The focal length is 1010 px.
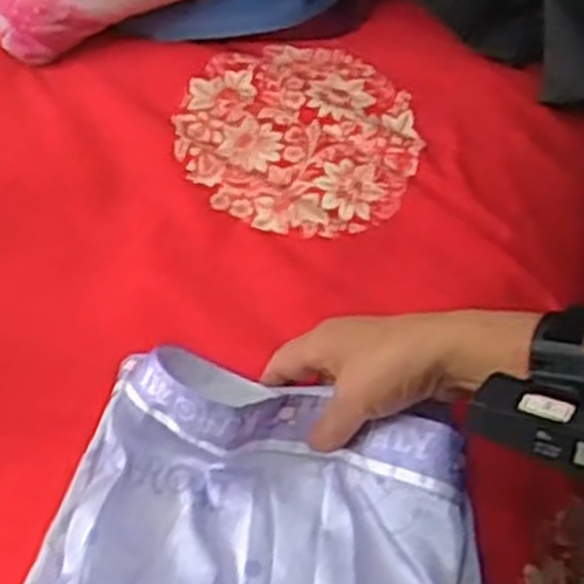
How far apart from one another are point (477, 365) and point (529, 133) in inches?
13.01

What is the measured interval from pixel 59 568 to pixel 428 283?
1.007 feet

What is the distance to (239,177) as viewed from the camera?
77.5cm

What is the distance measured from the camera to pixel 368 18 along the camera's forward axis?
887mm

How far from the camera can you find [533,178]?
78.0 centimetres

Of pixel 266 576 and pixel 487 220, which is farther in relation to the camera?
pixel 487 220

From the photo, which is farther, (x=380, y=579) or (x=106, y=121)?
(x=106, y=121)

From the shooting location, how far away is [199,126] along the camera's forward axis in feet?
2.671

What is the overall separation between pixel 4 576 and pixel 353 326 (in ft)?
0.809

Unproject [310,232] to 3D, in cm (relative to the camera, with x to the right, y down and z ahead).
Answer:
(1.4, -4.4, 74.4)

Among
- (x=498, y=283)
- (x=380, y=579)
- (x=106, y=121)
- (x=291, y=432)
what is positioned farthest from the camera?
(x=106, y=121)

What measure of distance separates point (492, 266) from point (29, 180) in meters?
0.352

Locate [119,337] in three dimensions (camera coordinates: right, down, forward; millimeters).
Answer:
(-117, 31, 688)

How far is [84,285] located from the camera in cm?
71.2

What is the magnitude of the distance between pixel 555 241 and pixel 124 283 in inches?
12.62

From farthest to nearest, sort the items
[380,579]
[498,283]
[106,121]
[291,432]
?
[106,121] > [498,283] > [291,432] > [380,579]

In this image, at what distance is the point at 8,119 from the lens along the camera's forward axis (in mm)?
804

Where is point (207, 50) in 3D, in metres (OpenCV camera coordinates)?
(-0.074, -0.212, 0.871)

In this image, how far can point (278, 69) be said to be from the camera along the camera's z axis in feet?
2.833

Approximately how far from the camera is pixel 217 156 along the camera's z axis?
0.791m

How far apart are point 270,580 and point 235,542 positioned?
1.29 inches

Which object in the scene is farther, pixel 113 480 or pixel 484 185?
pixel 484 185

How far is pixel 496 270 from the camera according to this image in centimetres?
71.4
